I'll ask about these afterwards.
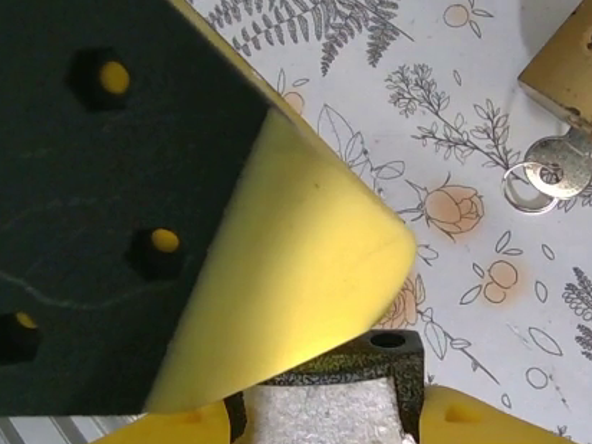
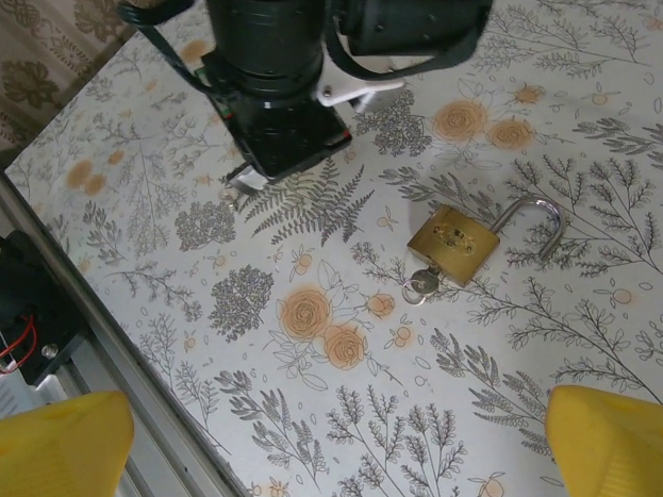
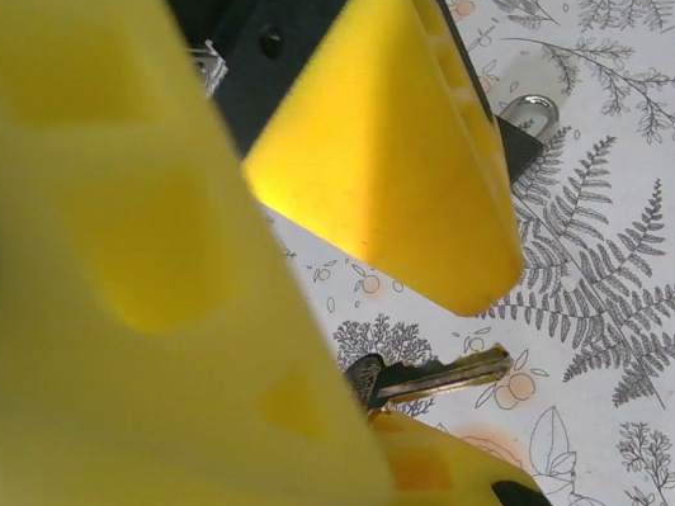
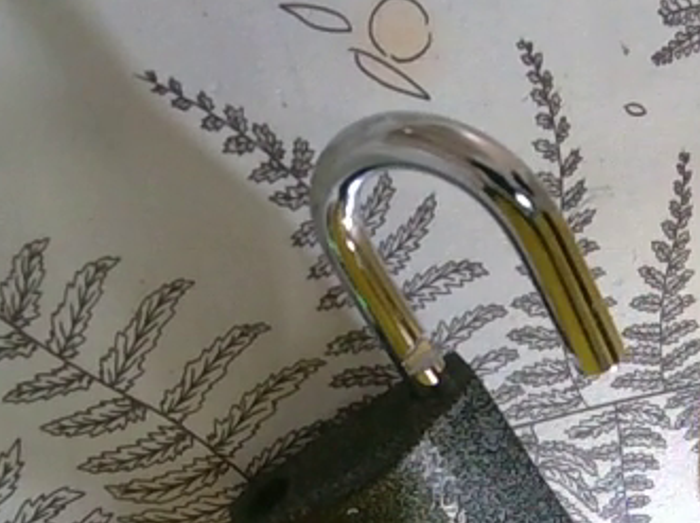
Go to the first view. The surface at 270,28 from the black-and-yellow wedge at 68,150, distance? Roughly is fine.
18 cm.
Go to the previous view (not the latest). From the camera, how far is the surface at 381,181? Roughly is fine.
10 cm.
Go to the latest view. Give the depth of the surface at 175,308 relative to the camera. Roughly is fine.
9 cm.
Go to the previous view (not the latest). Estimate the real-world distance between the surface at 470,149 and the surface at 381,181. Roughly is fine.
2 cm.
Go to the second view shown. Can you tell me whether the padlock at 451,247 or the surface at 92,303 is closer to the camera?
The padlock at 451,247.
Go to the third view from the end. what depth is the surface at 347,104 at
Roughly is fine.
38 cm.
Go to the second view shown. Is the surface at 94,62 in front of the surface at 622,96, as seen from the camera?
No.
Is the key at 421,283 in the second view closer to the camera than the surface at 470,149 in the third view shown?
No.
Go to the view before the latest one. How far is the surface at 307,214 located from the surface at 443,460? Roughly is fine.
5 cm.
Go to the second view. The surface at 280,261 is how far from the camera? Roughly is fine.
34 cm.
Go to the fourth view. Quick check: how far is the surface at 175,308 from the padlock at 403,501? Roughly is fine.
3 cm.
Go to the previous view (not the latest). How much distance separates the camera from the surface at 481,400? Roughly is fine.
21 cm.
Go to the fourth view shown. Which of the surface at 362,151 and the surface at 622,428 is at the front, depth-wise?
The surface at 362,151.
